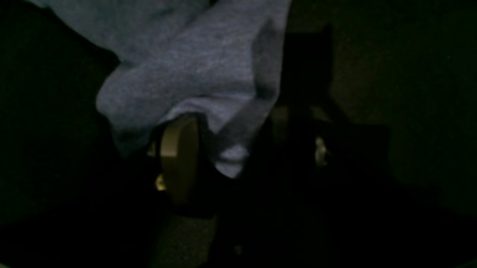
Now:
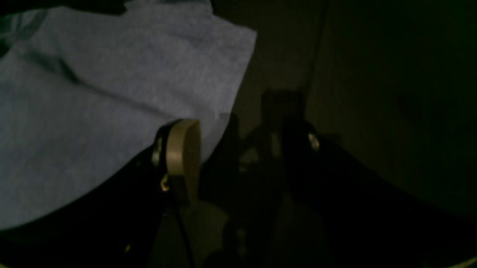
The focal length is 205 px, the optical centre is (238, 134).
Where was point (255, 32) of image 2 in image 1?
out of view
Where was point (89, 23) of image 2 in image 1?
out of view
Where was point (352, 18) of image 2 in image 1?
out of view
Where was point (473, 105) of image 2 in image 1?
out of view
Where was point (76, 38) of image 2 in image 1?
out of view
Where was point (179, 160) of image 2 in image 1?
on the gripper
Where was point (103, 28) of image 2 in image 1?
out of view
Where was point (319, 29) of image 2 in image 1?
out of view
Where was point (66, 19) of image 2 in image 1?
out of view
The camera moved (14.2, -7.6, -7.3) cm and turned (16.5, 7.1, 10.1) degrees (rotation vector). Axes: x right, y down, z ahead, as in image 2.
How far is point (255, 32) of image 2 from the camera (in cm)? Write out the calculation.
In image 1: out of view, so can't triangulate
Estimated depth ≈ 20.5 cm
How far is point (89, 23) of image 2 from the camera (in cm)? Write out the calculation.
In image 1: out of view, so can't triangulate
Estimated depth ≈ 22.1 cm
